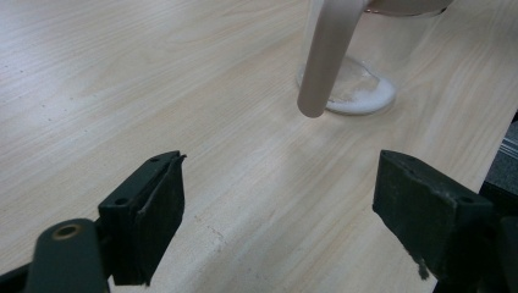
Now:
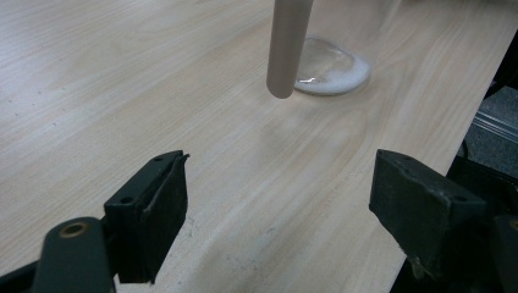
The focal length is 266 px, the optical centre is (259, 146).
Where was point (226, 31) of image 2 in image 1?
[252, 44]
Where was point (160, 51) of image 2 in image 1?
[188, 62]
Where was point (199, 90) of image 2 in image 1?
[227, 104]
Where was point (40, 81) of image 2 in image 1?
[72, 86]
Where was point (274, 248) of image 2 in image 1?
[302, 268]
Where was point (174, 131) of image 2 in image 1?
[202, 143]
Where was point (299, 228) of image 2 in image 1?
[328, 250]
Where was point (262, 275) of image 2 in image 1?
out of view
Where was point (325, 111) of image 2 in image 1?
[351, 131]
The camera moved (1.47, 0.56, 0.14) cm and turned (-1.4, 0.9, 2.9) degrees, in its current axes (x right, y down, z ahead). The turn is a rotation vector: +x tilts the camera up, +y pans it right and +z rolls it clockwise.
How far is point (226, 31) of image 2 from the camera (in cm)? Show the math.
Same point in image 1: (252, 44)
Lens distortion: small
Corrected for the turn = (252, 44) rotated by (1.4, -0.9, -2.9) degrees = (242, 37)
Shift in x = 242 − 226 = 16 px
Pixels from centre = 242 − 259 = -17 px
Depth = (focal length × move right − pixels from centre × move ahead) / shift = (266 × 1.47 − (-17) × 0.14) / 16 = (391.02 − (-2.38)) / 16 = 393.4 / 16 = 24.6 cm
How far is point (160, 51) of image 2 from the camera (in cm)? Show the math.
Same point in image 1: (188, 62)
Lens distortion: small
Corrected for the turn = (188, 62) rotated by (1.4, -0.9, -2.9) degrees = (179, 58)
Shift in x = 179 − 160 = 19 px
Pixels from centre = 179 − 259 = -80 px
Depth = (focal length × move right − pixels from centre × move ahead) / shift = (266 × 1.47 − (-80) × 0.14) / 19 = (391.02 − (-11.2)) / 19 = 402.22 / 19 = 21.2 cm
